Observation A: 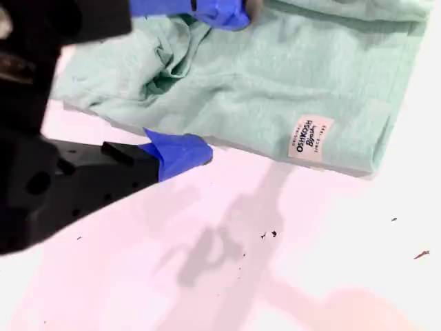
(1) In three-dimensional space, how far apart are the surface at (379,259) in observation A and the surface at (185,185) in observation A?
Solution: Approximately 122 mm
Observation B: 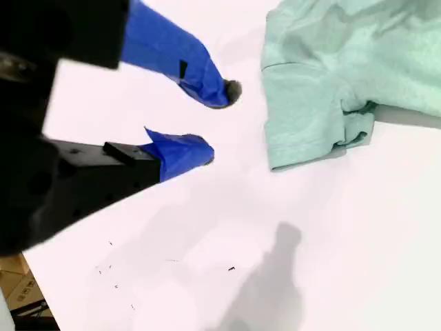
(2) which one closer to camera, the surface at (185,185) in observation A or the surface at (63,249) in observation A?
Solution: The surface at (185,185) in observation A
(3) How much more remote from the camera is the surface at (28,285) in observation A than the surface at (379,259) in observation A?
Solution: Approximately 141 mm
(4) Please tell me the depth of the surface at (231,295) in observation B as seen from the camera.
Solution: Approximately 175 mm
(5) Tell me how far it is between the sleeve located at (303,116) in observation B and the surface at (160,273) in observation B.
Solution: Approximately 154 mm
